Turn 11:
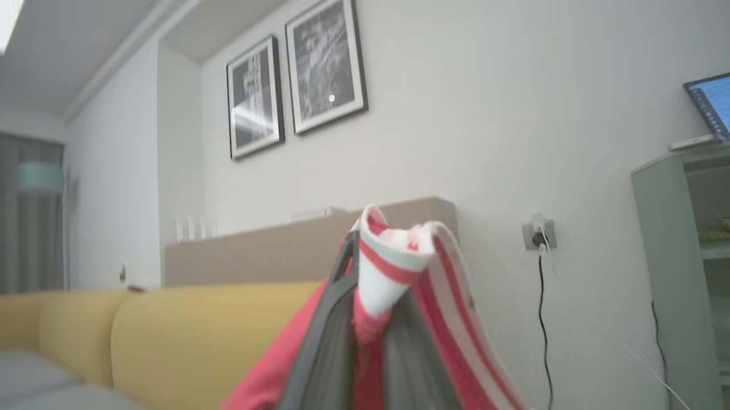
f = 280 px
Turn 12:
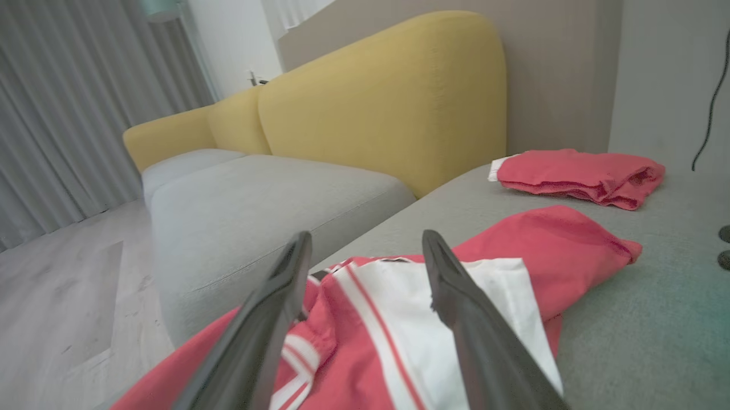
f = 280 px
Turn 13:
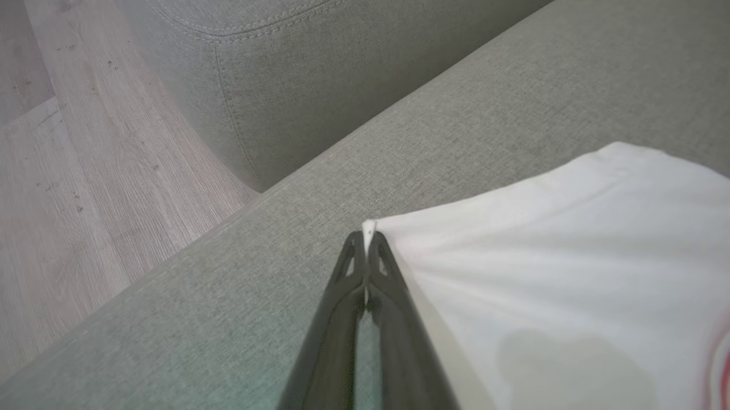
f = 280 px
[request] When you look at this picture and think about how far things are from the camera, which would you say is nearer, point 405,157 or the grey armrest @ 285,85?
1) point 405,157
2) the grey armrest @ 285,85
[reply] 1) point 405,157
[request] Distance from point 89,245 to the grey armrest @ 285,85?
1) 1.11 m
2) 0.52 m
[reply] 2) 0.52 m
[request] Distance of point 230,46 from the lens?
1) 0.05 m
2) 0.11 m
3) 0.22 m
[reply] 3) 0.22 m
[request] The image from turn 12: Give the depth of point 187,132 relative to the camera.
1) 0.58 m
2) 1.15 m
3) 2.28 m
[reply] 3) 2.28 m
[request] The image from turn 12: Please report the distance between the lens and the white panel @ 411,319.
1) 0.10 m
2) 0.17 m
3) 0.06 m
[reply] 2) 0.17 m
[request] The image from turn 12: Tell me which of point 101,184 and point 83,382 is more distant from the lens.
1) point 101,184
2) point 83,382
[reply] 1) point 101,184
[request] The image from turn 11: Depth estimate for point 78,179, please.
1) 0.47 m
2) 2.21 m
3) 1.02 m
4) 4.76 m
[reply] 2) 2.21 m
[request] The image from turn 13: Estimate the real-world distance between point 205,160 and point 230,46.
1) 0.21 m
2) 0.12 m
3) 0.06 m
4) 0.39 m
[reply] 4) 0.39 m
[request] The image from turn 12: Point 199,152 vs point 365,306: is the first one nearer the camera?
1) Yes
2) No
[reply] 2) No
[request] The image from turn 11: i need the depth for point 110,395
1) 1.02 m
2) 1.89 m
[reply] 1) 1.02 m
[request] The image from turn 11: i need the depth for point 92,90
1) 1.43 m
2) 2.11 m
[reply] 2) 2.11 m
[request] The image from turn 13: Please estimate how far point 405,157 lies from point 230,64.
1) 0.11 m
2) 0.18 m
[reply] 2) 0.18 m
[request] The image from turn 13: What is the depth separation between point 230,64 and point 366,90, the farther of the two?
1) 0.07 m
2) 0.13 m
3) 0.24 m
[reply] 1) 0.07 m
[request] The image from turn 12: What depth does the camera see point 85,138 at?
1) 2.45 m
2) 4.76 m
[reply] 1) 2.45 m
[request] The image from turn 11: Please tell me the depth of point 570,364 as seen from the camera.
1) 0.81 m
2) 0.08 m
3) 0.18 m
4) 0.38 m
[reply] 1) 0.81 m
